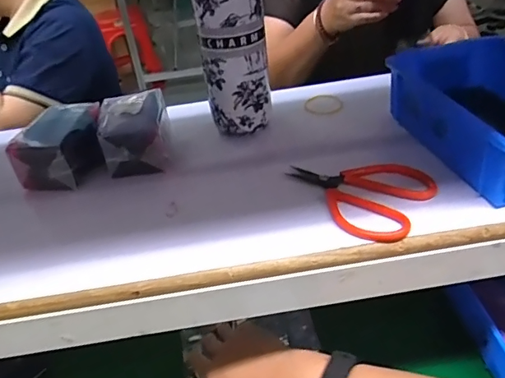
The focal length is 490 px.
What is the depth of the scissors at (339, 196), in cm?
42.1
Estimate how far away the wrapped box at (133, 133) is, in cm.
50.0
